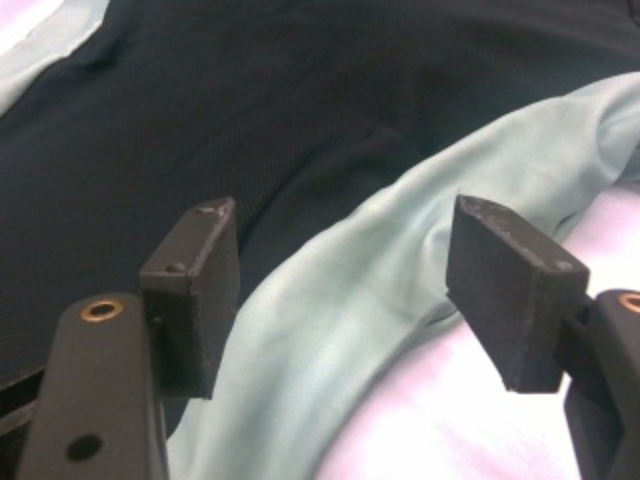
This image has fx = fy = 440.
Prompt: Now find how far the spot at (543, 39) is from the mint panel at (361, 301).
Response: 11.7 cm

Prompt: Of the mint panel at (361, 301) and the spot at (145, 207), which lies nearer to the camera?
Response: the mint panel at (361, 301)

Prompt: how far between the spot at (373, 223) and the spot at (459, 179)
Response: 3.4 cm

Prompt: Say the depth of the spot at (293, 355).
Response: 14.3 cm

Prompt: does the camera sit more than 20 cm from the spot at (413, 427)
Response: no

Prompt: Can you measure the spot at (413, 427) to the spot at (145, 207)?
Response: 14.0 cm

Prompt: Kindly provide the distance between the spot at (293, 355) and the spot at (461, 401).
Response: 5.7 cm

